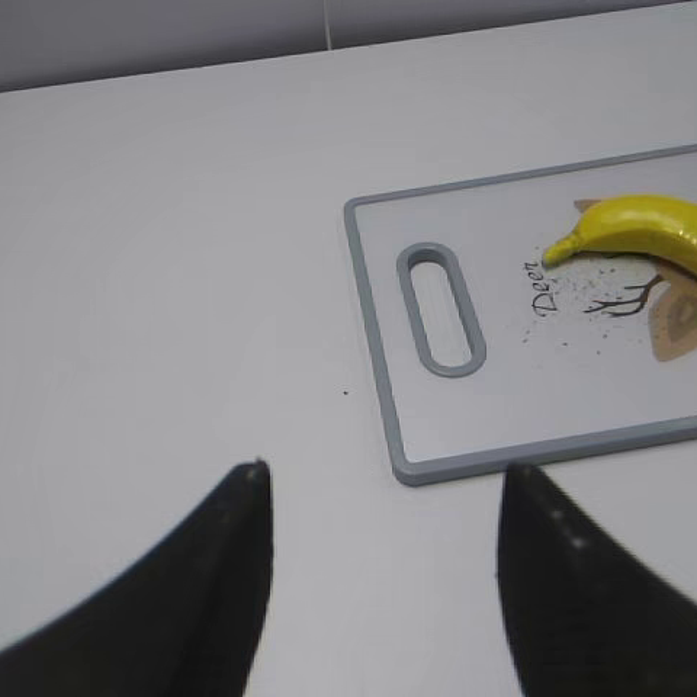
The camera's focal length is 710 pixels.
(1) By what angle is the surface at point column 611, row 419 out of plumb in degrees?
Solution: 89°
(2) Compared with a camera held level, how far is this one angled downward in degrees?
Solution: 51°
